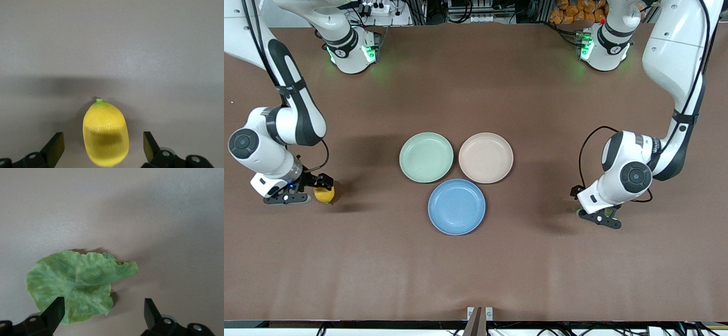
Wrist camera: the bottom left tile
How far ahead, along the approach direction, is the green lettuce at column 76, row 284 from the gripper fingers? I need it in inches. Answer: About 0.7in
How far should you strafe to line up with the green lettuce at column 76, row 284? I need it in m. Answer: Left 0.038m
